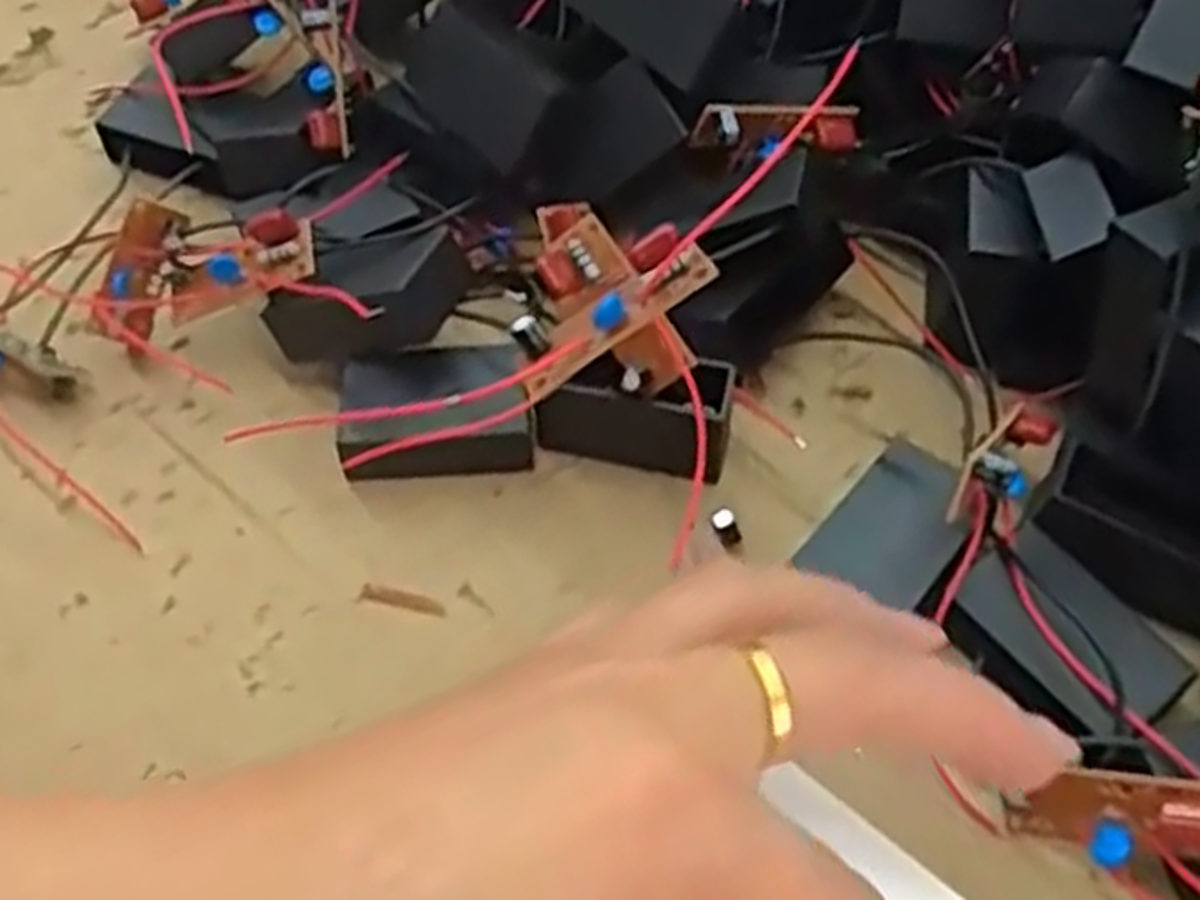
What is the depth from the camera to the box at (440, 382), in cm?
33.3
